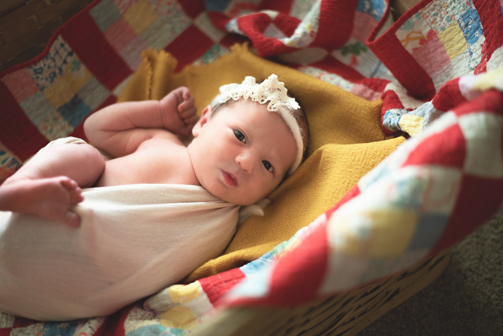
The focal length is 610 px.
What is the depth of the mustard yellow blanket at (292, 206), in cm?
64.5
